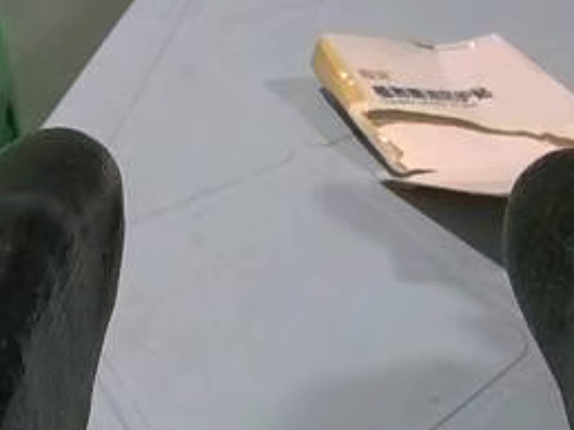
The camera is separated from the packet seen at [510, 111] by 35 centimeters.
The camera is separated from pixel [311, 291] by 26 centimeters.
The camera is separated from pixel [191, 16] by 43 centimeters.
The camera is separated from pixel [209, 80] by 37 centimeters.
